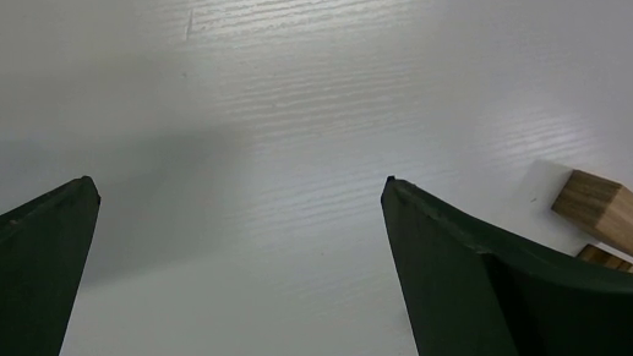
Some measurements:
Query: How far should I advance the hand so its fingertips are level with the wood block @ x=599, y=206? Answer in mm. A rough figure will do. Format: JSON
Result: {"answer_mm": 58}
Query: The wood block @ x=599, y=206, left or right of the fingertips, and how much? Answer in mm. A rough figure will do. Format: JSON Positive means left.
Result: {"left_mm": -202}
